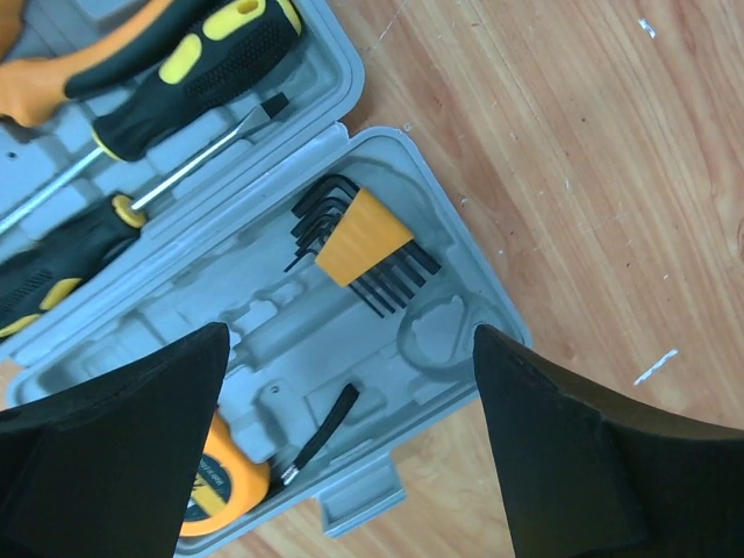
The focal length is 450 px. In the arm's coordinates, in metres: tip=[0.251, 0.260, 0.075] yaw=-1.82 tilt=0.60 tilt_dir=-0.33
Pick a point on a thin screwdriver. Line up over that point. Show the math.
Thin screwdriver: pixel (40, 276)
Going straight down, the gripper lands at: (347, 295)
Error right in the picture ≈ -0.119 m
Error up in the picture ≈ 0.012 m
Picture right, in the arm's axes = (cos(yaw), sin(yaw)) = (cos(-1.82), sin(-1.82)) = (-0.247, -0.969)
Picture up, in the arm's axes = (-sin(yaw), cos(yaw)) = (0.969, -0.247)
Move = error right × picture right + error up × picture up = -0.119 × (-0.247, -0.969) + 0.012 × (0.969, -0.247) = (0.041, 0.112) m
New position = tip + move = (0.251, 0.260) + (0.041, 0.112) = (0.292, 0.372) m
Distance to move = √(0.041² + 0.112²) = 0.119 m
Lined up to begin with (within 0.02 m)? 0.119 ≥ 0.02, so no
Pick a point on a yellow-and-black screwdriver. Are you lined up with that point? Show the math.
Yellow-and-black screwdriver: pixel (236, 45)
Going straight down, the gripper lands at: (347, 295)
Error right in the picture ≈ -0.037 m
Error up in the picture ≈ 0.093 m
Picture right, in the arm's axes = (cos(yaw), sin(yaw)) = (cos(-1.82), sin(-1.82)) = (-0.247, -0.969)
Picture up, in the arm's axes = (-sin(yaw), cos(yaw)) = (0.969, -0.247)
Move = error right × picture right + error up × picture up = -0.037 × (-0.247, -0.969) + 0.093 × (0.969, -0.247) = (0.099, 0.013) m
New position = tip + move = (0.251, 0.260) + (0.099, 0.013) = (0.350, 0.273) m
Distance to move = √(0.099² + 0.013²) = 0.100 m
Lined up (within 0.02 m)? 0.100 ≥ 0.02, so no
